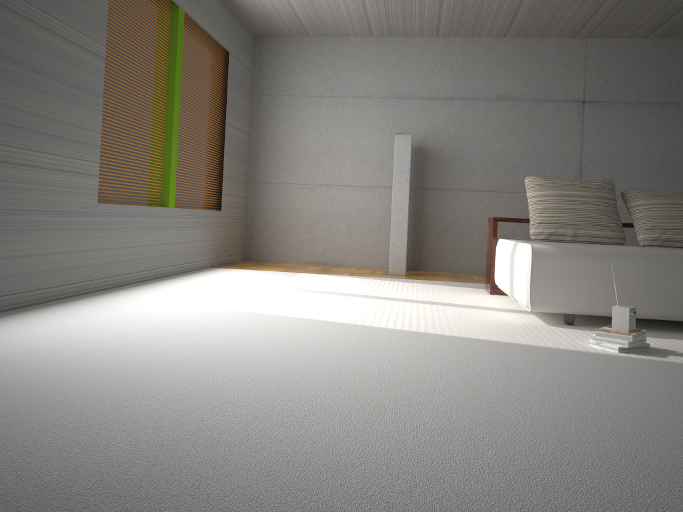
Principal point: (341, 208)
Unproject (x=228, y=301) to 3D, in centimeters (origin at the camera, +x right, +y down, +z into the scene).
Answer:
(-81, 67, 424)

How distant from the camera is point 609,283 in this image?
3791 mm

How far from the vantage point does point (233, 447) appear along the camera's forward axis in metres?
1.60

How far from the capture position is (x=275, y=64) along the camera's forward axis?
8.21 metres

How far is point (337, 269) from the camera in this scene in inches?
294

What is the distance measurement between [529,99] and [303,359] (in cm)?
617

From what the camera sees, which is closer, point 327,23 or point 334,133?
point 327,23

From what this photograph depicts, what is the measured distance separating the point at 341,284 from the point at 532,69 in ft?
13.6

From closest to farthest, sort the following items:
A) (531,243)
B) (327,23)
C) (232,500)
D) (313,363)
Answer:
1. (232,500)
2. (313,363)
3. (531,243)
4. (327,23)

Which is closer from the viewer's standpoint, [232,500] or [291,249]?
[232,500]

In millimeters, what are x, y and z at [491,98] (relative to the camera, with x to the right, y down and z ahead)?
(1997, -1468, 7828)

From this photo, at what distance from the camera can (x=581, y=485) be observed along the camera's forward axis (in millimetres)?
1460

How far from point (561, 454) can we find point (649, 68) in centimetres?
726

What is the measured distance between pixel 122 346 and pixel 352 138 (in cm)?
570

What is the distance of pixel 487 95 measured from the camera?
7.84m

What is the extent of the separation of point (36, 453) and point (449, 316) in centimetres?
297

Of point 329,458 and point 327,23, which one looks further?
point 327,23

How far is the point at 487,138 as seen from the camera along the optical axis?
25.7ft

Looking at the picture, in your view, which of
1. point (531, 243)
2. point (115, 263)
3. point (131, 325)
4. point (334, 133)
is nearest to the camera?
point (131, 325)

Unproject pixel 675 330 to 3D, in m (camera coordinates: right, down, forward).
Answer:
(2.21, 0.80, 3.90)

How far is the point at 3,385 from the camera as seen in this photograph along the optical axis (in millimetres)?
2040

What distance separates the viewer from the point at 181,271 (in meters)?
6.00

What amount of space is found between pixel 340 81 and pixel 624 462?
6.97m
